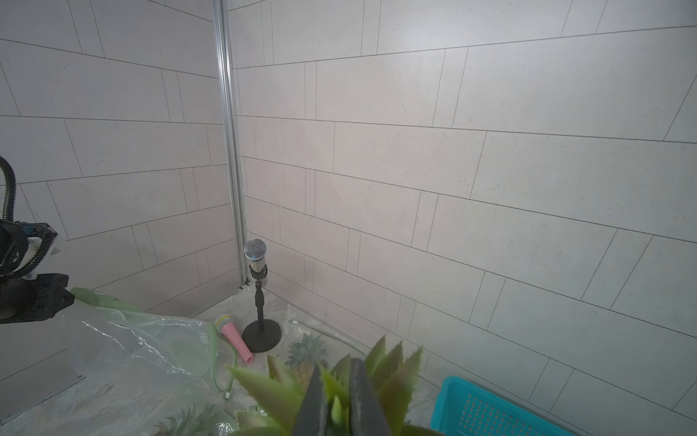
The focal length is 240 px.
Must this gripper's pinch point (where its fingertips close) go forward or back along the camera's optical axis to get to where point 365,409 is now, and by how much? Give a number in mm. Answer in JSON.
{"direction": "back", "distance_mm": 27}

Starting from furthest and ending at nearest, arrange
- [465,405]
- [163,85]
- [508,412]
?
[163,85]
[465,405]
[508,412]

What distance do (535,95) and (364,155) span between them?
318mm

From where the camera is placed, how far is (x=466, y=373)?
0.588m

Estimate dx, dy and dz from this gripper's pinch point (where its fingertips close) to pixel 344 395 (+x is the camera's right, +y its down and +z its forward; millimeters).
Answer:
(2, 2, -12)

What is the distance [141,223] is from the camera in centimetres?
69.1

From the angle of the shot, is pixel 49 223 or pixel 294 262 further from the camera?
pixel 294 262

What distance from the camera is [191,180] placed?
0.769 m

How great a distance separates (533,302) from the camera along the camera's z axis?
0.475m

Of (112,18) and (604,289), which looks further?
(112,18)

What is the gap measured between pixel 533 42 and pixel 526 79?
0.148ft

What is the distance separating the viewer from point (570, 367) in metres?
0.472

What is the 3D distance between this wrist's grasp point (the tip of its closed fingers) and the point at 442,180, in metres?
0.479

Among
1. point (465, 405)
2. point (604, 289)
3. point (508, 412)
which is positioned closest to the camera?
point (604, 289)

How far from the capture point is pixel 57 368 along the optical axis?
0.612 m

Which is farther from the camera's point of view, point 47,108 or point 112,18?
point 112,18

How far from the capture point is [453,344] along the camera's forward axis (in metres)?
0.587

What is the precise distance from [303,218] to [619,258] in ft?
2.192

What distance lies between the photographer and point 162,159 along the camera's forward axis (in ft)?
2.271

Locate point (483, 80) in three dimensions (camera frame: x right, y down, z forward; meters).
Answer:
(0.248, -0.238, 0.414)

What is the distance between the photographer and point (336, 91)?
0.573 m

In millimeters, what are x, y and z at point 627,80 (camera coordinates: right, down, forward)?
(391, -190, 330)

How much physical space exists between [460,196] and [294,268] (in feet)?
1.848

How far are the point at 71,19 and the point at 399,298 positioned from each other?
0.918 meters

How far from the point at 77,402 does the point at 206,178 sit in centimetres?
60.4

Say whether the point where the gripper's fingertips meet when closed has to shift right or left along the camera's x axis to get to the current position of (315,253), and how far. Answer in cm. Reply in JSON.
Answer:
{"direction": "left", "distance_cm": 7.1}

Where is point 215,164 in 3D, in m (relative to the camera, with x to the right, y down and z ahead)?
(-0.408, -0.206, 0.815)
